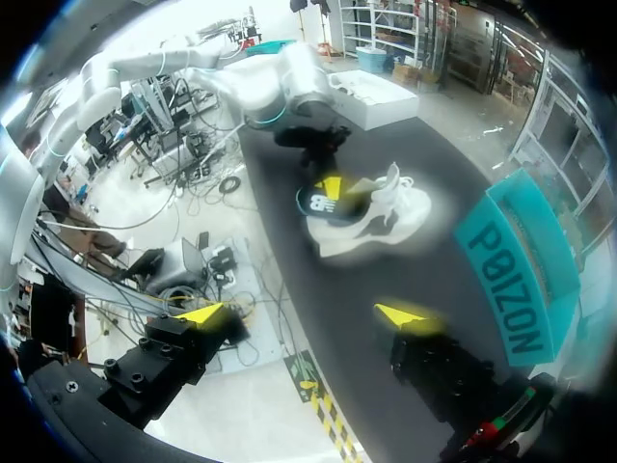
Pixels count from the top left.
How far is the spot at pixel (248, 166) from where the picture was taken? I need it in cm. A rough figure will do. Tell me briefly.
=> The distance from the camera to the spot at pixel (248, 166) is 59 centimeters.
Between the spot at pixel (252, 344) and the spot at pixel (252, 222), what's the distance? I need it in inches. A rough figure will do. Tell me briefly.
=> The spot at pixel (252, 344) and the spot at pixel (252, 222) are 32 inches apart.
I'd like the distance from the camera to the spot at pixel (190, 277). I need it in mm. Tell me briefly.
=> Along the camera's viewing axis, the spot at pixel (190, 277) is 1001 millimeters out.
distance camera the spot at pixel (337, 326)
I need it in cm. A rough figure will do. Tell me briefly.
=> The spot at pixel (337, 326) has a depth from the camera of 35 centimeters.
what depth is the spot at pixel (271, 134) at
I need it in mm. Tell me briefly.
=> From where the picture was taken, the spot at pixel (271, 134) is about 660 millimeters away.
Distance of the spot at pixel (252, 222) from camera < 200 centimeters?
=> Yes.
